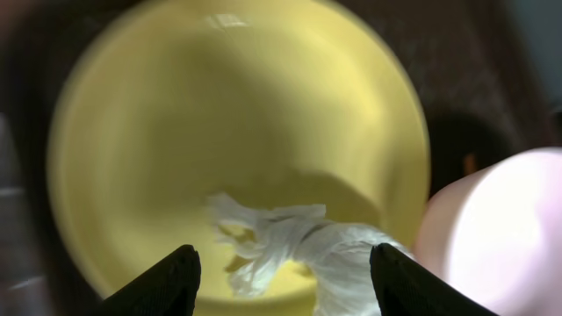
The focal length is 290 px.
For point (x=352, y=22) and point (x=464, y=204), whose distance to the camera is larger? point (x=352, y=22)
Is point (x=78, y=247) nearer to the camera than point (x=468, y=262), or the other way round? point (x=78, y=247)
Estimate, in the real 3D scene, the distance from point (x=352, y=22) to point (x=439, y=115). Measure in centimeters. 8.4
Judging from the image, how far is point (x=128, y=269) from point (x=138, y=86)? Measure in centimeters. 9.5
